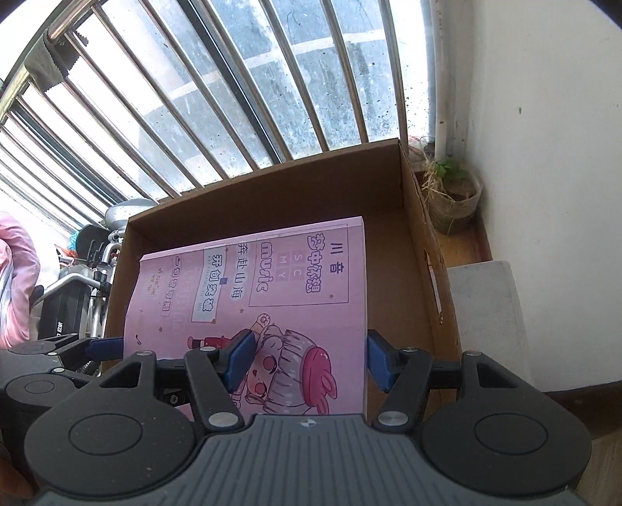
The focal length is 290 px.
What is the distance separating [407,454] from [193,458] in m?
0.041

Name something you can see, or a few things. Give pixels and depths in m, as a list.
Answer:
- open brown cardboard box [393,241]: 0.310 m

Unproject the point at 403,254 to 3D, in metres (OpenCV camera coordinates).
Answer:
(0.099, -0.014, 0.302)

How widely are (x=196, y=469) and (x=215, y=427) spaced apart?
0.046ft

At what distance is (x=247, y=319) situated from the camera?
0.142m

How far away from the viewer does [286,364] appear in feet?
0.421

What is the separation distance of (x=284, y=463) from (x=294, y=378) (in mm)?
82

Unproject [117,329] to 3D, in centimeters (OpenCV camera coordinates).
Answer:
(-23.2, 7.4, 28.5)

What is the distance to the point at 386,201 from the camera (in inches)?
12.20

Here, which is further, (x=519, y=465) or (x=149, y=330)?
(x=149, y=330)

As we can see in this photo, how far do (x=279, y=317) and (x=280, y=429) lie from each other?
0.084m

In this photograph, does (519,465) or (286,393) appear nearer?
(519,465)

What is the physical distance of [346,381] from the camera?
0.117 m

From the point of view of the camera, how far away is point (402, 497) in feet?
0.114

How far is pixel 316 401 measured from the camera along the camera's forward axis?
0.389 feet

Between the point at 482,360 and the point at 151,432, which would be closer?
the point at 151,432

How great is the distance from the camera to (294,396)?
122 mm

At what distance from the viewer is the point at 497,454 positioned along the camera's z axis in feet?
0.129
